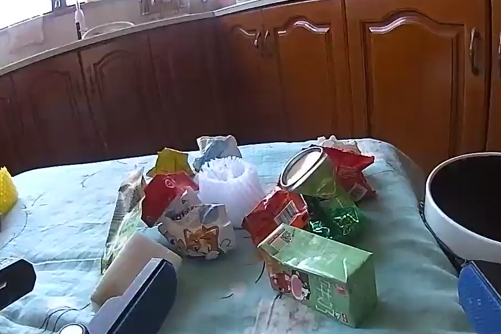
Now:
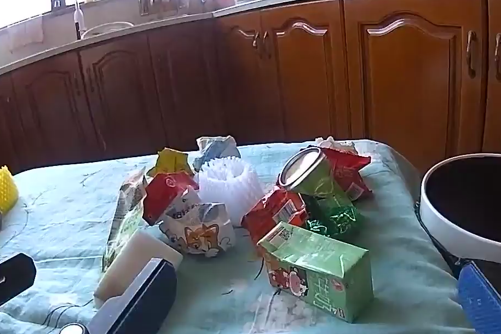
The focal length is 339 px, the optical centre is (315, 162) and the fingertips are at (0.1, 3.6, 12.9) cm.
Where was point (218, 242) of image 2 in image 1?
[218, 244]
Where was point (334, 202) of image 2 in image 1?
[336, 203]
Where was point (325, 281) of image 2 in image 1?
[327, 285]
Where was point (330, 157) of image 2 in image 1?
[332, 157]
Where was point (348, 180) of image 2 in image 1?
[351, 180]
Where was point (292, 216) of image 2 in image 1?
[293, 217]
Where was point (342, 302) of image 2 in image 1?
[345, 307]
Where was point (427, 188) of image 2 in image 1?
[431, 188]
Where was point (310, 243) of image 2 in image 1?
[312, 246]
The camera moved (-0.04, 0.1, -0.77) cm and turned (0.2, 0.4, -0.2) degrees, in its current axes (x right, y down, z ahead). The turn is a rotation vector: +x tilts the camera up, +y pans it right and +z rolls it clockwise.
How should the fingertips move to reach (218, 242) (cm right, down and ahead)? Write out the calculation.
Match in image 1: (218, 244)
Lens distortion: small
Without the rotation = (218, 244) rotated by (-0.2, -0.4, 0.2) degrees = (215, 245)
Disparity in x = 215 - 218 = -3 px, too small to triangulate
Depth by eye ~ 30.3 cm
Right of the camera ~ -9.1 cm
Down from the camera ~ 7.5 cm
From the fingertips = (right, down, depth) - fingertips = (-9.1, 7.5, 30.3) - (0.1, 3.6, 12.9) = (-9.2, 3.9, 17.4) cm
Between the fingers? no
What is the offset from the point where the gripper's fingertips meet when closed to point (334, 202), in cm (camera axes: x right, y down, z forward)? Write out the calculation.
Match in image 1: (336, 203)
Lens distortion: small
Without the rotation = (336, 203) rotated by (-0.2, -0.4, 0.2) degrees = (333, 204)
Disparity in y = 204 - 202 = 2 px, too small to triangulate
Depth by eye ~ 28.3 cm
Right of the camera = (x - centre x) * depth / focal length = (334 - 315) * 28.3 / 339 = 1.6 cm
Down from the camera = (y - centre y) * depth / focal length = (202 - 162) * 28.3 / 339 = 3.3 cm
From the fingertips = (right, down, depth) - fingertips = (1.6, 3.3, 28.3) - (0.1, 3.6, 12.9) = (1.5, -0.3, 15.4) cm
Between the fingers? no
